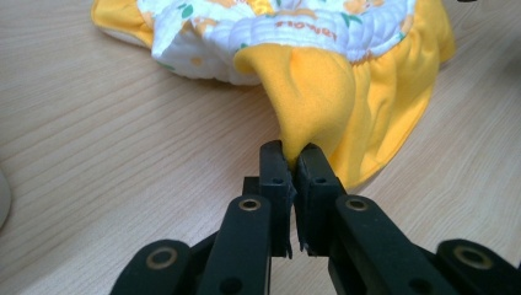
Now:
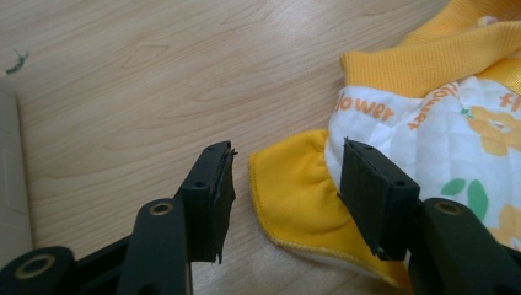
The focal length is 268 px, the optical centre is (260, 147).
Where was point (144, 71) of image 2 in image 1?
out of view
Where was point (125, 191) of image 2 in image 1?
[21, 49]
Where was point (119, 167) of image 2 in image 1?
[15, 37]
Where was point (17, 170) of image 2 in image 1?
out of view
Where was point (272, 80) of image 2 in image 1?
out of view
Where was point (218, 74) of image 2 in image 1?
out of view
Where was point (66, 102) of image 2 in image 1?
out of view
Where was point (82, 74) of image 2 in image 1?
out of view
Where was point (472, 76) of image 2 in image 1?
out of view
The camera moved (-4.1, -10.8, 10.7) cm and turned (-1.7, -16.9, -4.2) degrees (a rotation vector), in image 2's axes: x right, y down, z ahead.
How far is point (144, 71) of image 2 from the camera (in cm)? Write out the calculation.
Same point in image 1: out of view, so can't triangulate
Estimated depth ≈ 15.8 cm
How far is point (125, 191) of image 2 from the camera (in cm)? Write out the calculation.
Same point in image 1: (21, 49)
Lens distortion: small
Corrected for the turn = (21, 49) rotated by (1.7, 16.9, 4.2) degrees = (141, 46)
Disparity in y = 46 - 191 = -145 px
Pixels from centre = 46 - 147 = -101 px
Depth = (focal length · move down - pixels from centre · move ahead) / disparity = (268 · (-10.8) - (-101) · 10.7) / (-145) = (-2894.4 - (-1080.7)) / (-145) = -1813.7 / (-145) = 12.5 cm
